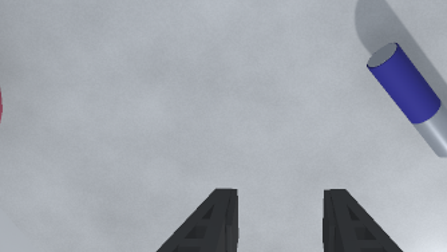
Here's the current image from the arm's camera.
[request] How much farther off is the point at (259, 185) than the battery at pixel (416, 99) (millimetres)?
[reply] About 44 mm.
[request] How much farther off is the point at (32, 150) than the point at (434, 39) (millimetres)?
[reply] About 45 mm.
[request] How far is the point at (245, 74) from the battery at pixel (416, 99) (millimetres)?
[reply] About 67 mm.
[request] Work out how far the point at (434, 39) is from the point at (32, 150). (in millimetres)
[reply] About 174 mm.
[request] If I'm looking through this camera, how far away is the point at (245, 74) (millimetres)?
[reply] About 237 mm.
